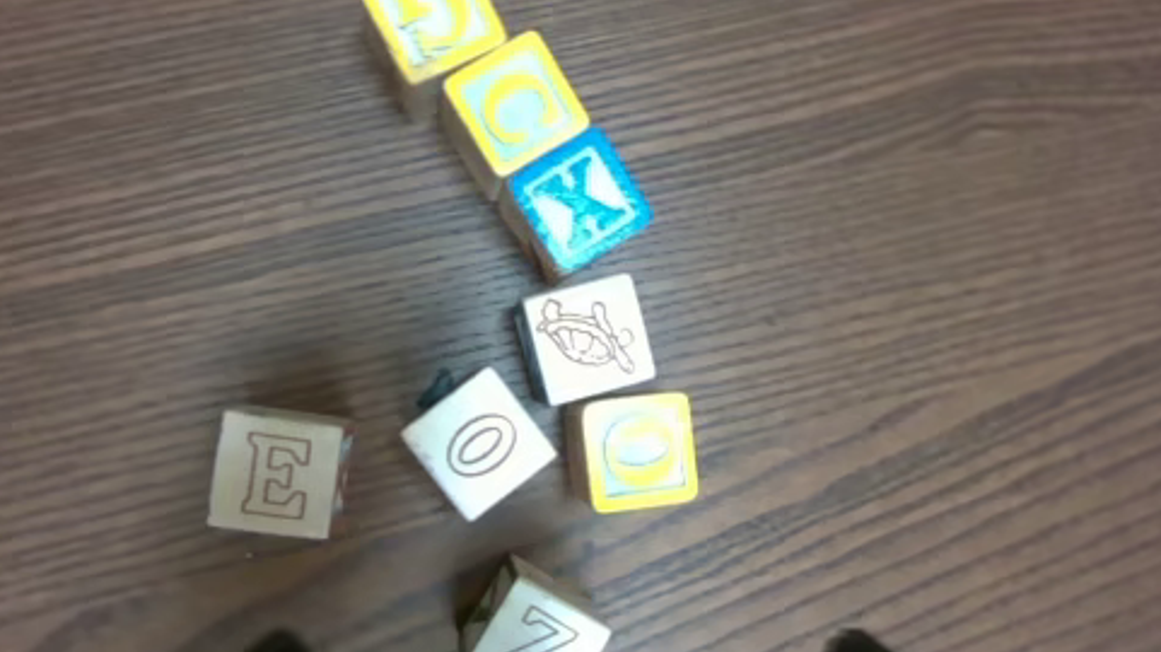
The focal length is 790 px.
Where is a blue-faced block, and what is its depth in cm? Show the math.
Position in the image: (570, 204)
Opposite edges: (522, 237), (629, 171)
Size in the image = √((629 - 522)² + (237 - 171)²) = 126 px
Actual size ≈ 3.3 cm
Depth = focal length · actual size / size in the image = 790 · 3.3 / 126 = 20.7 cm
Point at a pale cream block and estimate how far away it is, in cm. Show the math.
Position in the image: (281, 455)
Opposite edges: (215, 463), (344, 482)
Size in the image = √((344 - 215)² + (482 - 463)²) = 130 px
Actual size ≈ 3.2 cm
Depth = focal length · actual size / size in the image = 790 · 3.2 / 130 = 19.4 cm
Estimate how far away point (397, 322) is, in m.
0.231
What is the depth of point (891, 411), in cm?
25.4
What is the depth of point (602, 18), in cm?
23.8
